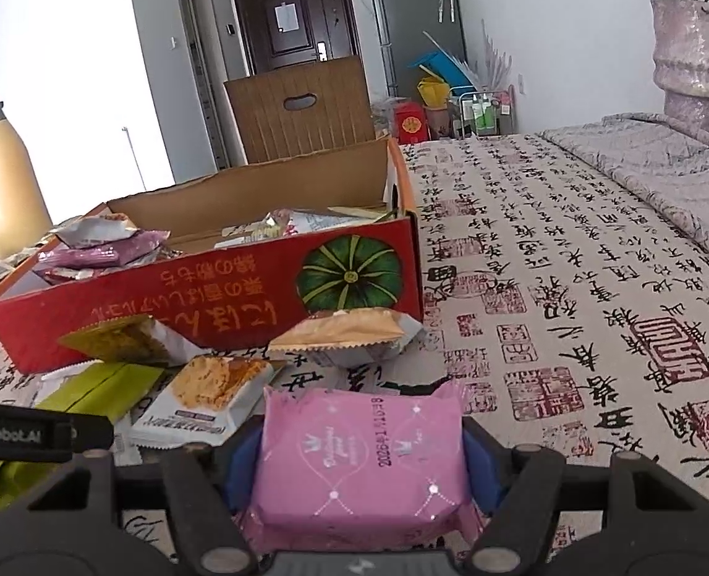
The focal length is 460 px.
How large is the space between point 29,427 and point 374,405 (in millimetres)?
120

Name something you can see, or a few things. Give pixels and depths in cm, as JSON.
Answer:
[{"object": "flower vase", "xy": [690, 50], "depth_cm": 45.1}, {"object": "pink packet", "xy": [356, 446], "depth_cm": 11.7}]

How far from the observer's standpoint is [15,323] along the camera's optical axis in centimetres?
27.1

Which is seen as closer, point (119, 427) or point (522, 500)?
point (522, 500)

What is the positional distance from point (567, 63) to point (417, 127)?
795 mm

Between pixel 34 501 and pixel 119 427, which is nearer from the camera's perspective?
pixel 34 501

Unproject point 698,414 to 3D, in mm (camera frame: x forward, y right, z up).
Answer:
(164, 160, -56)

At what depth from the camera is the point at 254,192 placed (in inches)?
17.99

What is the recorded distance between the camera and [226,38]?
3.864 m

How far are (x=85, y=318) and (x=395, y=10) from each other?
3.055m

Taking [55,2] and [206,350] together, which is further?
[55,2]

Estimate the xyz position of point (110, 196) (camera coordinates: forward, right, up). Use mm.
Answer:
(2805, -1672, 650)

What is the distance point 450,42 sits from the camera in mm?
2724

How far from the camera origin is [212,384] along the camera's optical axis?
0.764 feet

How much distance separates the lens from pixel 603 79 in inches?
40.24

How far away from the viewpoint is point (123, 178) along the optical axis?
2.749 meters

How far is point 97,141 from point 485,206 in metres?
2.996

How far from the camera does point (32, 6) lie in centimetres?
210.1
